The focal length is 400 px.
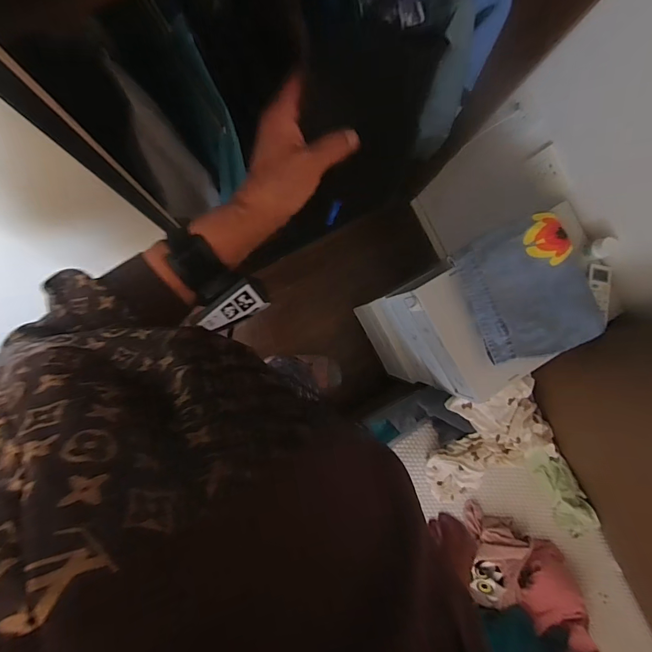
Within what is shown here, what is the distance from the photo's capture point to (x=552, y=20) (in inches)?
25.00

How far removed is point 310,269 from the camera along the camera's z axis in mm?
1439

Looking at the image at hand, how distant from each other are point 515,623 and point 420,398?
54.9 cm

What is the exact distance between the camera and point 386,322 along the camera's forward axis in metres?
1.118

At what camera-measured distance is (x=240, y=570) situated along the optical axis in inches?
9.66

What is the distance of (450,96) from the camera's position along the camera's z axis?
777mm

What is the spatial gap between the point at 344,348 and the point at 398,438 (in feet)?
1.909

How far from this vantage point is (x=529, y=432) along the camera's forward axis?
2.974ft

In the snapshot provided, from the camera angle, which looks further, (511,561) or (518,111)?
(511,561)

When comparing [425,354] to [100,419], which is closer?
[100,419]

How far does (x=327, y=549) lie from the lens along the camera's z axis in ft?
0.899

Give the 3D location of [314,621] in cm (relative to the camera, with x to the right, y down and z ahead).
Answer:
(-0.7, 18.7, 25.5)

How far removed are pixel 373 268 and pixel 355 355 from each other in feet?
1.118

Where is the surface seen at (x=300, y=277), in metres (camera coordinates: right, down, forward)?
(-0.092, -0.175, 1.453)

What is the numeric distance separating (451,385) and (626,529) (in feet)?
2.723

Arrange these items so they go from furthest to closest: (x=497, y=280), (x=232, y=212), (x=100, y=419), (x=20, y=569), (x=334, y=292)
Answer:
(x=334, y=292) → (x=497, y=280) → (x=232, y=212) → (x=100, y=419) → (x=20, y=569)

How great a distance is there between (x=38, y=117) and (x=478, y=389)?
84.5 centimetres

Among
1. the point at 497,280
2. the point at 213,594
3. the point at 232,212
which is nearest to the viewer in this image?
the point at 213,594

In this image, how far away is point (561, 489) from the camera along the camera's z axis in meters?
0.927

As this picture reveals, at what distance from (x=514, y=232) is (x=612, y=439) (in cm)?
76.0

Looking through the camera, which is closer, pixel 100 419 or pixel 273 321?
pixel 100 419

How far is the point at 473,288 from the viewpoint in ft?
2.551

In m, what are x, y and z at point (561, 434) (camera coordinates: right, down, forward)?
(0.753, 0.347, 1.290)
